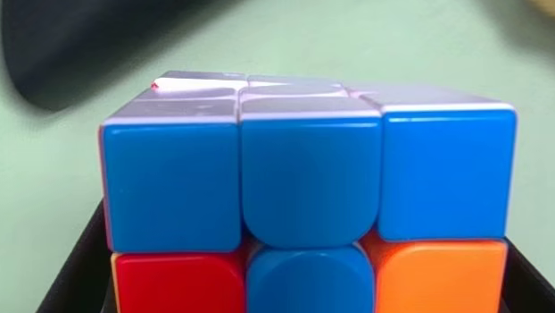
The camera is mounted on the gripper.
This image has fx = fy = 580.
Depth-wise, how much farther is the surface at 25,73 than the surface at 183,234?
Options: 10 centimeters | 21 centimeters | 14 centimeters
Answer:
10 centimeters
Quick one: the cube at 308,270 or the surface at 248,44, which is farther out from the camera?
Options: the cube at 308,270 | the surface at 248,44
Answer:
the surface at 248,44
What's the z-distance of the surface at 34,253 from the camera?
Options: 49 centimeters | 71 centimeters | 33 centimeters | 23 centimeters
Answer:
23 centimeters
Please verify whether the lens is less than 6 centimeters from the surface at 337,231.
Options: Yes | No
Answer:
No
